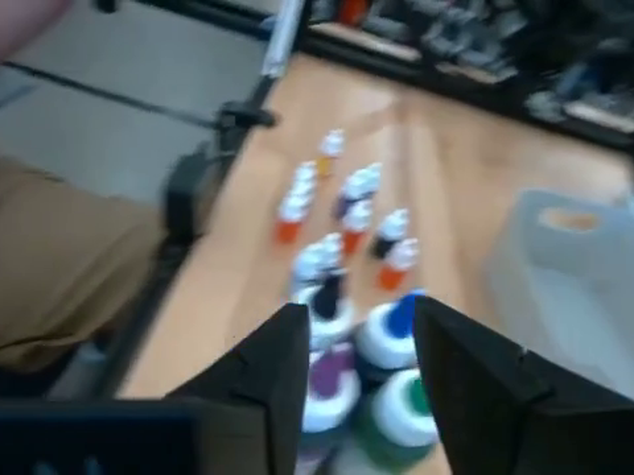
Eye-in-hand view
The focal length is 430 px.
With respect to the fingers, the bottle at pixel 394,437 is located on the right.
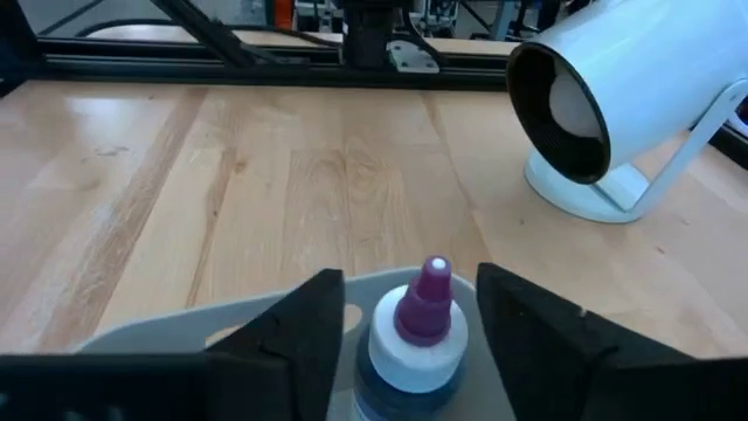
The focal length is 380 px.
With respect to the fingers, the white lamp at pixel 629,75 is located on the right.
